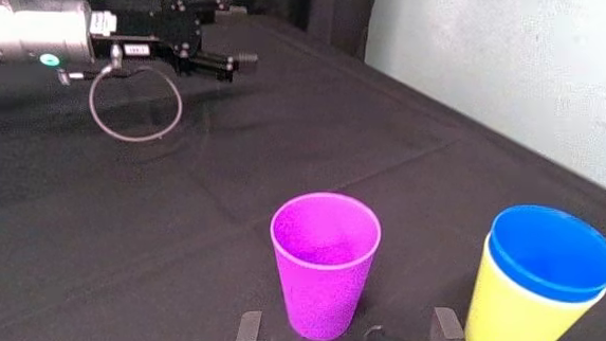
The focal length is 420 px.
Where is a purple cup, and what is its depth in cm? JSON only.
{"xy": [324, 277], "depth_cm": 22.2}
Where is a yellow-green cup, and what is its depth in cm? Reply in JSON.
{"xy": [511, 322], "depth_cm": 22.6}
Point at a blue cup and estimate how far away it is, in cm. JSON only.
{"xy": [551, 251], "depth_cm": 25.0}
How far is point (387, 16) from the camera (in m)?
0.976
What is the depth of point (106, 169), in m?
0.418
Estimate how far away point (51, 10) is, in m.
0.352
